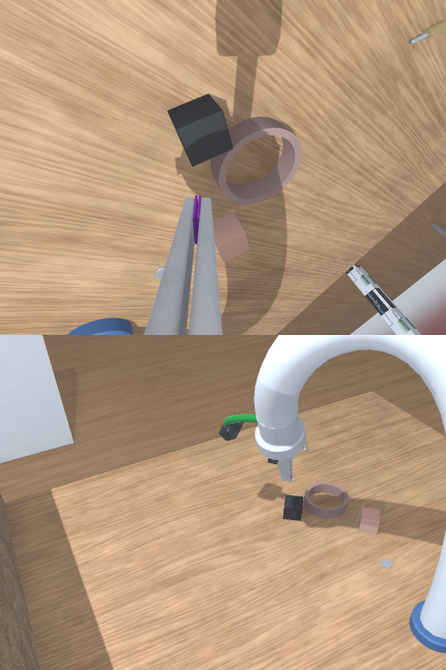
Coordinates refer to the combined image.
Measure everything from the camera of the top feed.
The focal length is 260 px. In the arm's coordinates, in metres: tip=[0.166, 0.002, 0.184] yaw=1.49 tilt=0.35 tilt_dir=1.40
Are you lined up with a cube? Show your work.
Cube: at (201, 129)
Spot straight below the gripper: (160, 115)
Offset right in the image: about 0.024 m
Offset up in the image: about 0.002 m
Image right, in the arm's axes = (cos(yaw), sin(yaw)) = (cos(1.49), sin(1.49)) = (0.081, 0.997)
Image up, in the arm's axes = (-sin(yaw), cos(yaw)) = (-0.997, 0.081)
Move = offset right * image right + offset up * image up = 0.024 * (0.081, 0.997) + 0.002 * (-0.997, 0.081) = (0.000, 0.024) m
Target = tip + move = (0.166, 0.002) + (0.000, 0.024) = (0.166, 0.026) m
Length of the move = sqrt(0.000^2 + 0.024^2) = 0.024 m
Lined up (within 0.02 m)? 0.024 >= 0.02, so no
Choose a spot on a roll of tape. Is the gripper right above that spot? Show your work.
Roll of tape: at (272, 178)
Spot straight below the gripper: (160, 115)
Offset right in the image: about 0.112 m
Offset up in the image: about -0.090 m
Image right, in the arm's axes = (cos(yaw), sin(yaw)) = (cos(1.49), sin(1.49)) = (0.081, 0.997)
Image up, in the arm's axes = (-sin(yaw), cos(yaw)) = (-0.997, 0.081)
Move = offset right * image right + offset up * image up = 0.112 * (0.081, 0.997) + (-0.090) * (-0.997, 0.081) = (0.099, 0.104) m
Target = tip + move = (0.166, 0.002) + (0.099, 0.104) = (0.265, 0.106) m
Length of the move = sqrt(0.099^2 + 0.104^2) = 0.144 m
Lined up (within 0.02 m)? 0.144 >= 0.02, so no
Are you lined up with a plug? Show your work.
Plug: at (431, 31)
Spot straight below the gripper: (160, 115)
Offset right in the image: about 0.269 m
Offset up in the image: about 0.050 m
Image right, in the arm's axes = (cos(yaw), sin(yaw)) = (cos(1.49), sin(1.49)) = (0.081, 0.997)
Image up, in the arm's axes = (-sin(yaw), cos(yaw)) = (-0.997, 0.081)
Move = offset right * image right + offset up * image up = 0.269 * (0.081, 0.997) + 0.050 * (-0.997, 0.081) = (-0.028, 0.272) m
Target = tip + move = (0.166, 0.002) + (-0.028, 0.272) = (0.138, 0.274) m
Length of the move = sqrt((-0.028)^2 + 0.272^2) = 0.273 m
Lined up (within 0.02 m)? 0.273 >= 0.02, so no
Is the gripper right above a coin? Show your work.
Coin: at (159, 272)
Spot straight below the gripper: (160, 115)
Offset right in the image: about -0.030 m
Offset up in the image: about -0.210 m
Image right, in the arm's axes = (cos(yaw), sin(yaw)) = (cos(1.49), sin(1.49)) = (0.081, 0.997)
Image up, in the arm's axes = (-sin(yaw), cos(yaw)) = (-0.997, 0.081)
Move = offset right * image right + offset up * image up = -0.030 * (0.081, 0.997) + (-0.210) * (-0.997, 0.081) = (0.207, -0.047) m
Target = tip + move = (0.166, 0.002) + (0.207, -0.047) = (0.373, -0.045) m
Length of the move = sqrt(0.207^2 + (-0.047)^2) = 0.212 m
Lined up (within 0.02 m)? 0.212 >= 0.02, so no
